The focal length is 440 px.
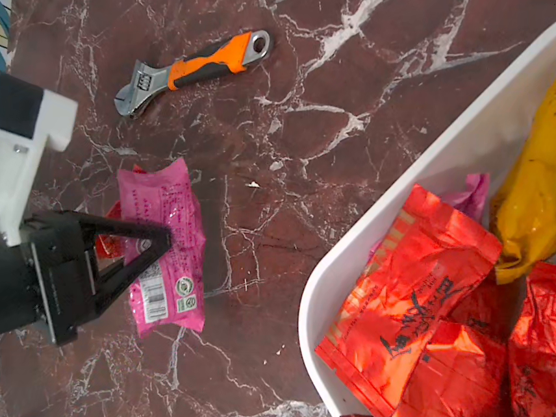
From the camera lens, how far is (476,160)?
0.235 m

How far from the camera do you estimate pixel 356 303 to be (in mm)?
240

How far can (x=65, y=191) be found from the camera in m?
0.539

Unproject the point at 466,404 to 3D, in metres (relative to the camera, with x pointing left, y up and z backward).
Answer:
(-0.085, -0.082, -0.191)

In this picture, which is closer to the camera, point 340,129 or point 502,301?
point 502,301

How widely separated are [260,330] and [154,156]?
0.670 feet

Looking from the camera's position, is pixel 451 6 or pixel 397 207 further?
pixel 451 6

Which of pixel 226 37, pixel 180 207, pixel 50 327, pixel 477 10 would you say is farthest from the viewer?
pixel 226 37

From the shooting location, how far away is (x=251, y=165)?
1.245ft

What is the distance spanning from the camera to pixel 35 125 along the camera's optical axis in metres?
0.265

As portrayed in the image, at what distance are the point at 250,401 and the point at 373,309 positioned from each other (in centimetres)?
17.0

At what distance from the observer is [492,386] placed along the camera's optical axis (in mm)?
192

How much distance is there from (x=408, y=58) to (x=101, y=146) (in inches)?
13.92

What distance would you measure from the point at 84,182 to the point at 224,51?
0.241 metres

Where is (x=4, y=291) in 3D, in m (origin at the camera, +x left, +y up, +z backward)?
(0.157, -0.045, -0.256)

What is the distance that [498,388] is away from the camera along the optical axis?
0.634 ft

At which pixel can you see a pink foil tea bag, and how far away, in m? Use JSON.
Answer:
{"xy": [171, 291], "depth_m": 0.362}

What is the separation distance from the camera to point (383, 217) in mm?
241
